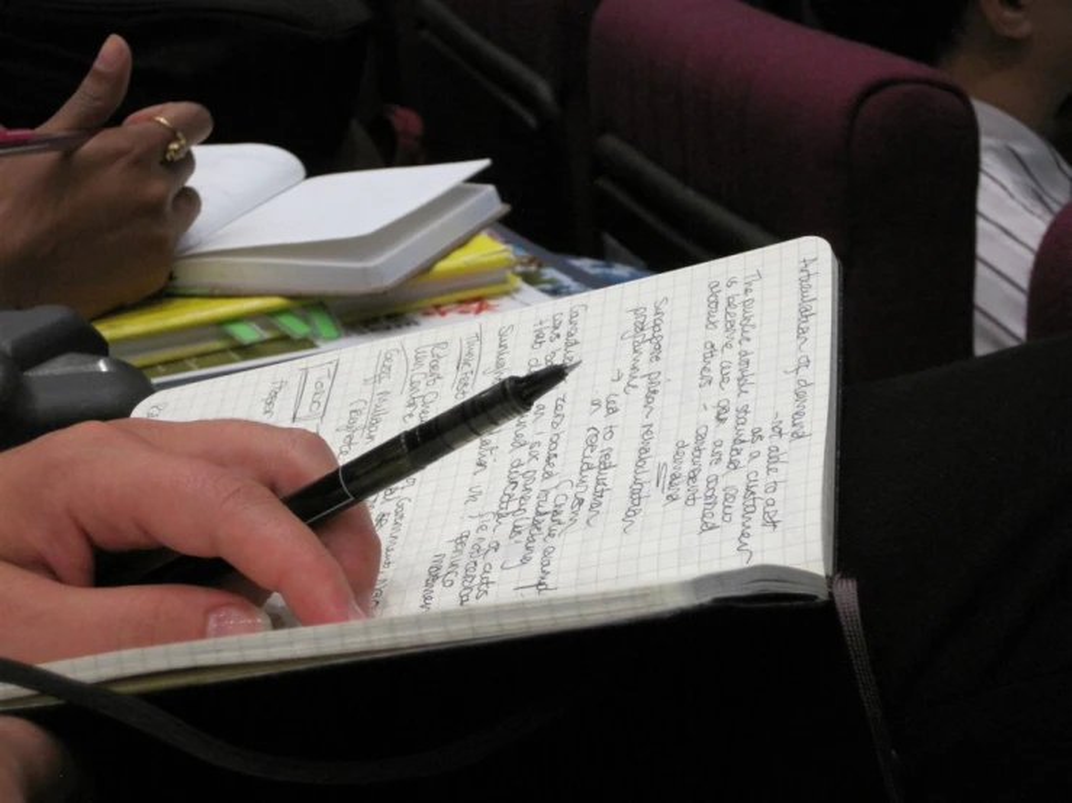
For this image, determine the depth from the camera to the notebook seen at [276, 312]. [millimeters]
772 millimeters.
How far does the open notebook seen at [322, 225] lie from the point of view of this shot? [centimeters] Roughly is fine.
78 centimeters.
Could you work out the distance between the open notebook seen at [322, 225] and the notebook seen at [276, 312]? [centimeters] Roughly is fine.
4 centimeters.
